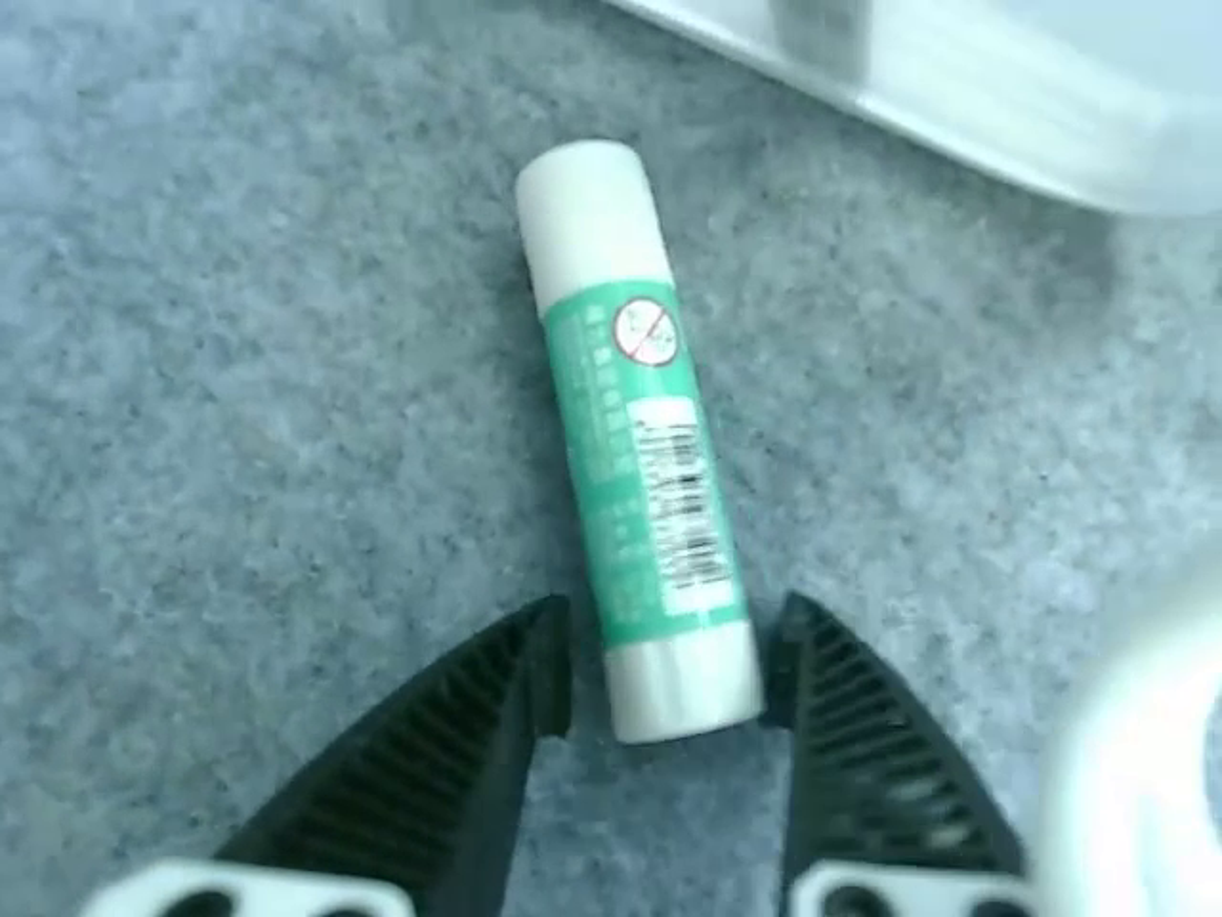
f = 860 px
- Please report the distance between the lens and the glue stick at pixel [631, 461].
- 4.6 in
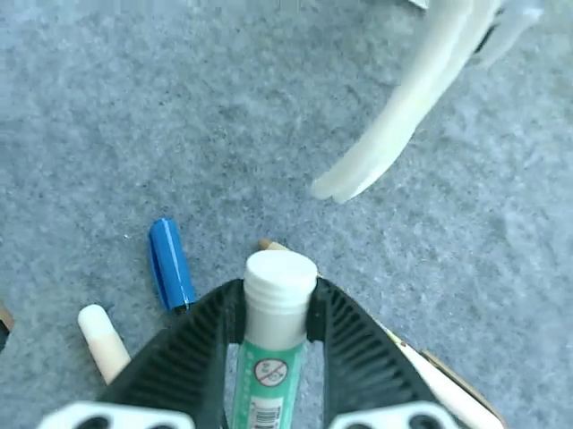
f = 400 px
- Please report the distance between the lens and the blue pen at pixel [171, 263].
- 6.9 in
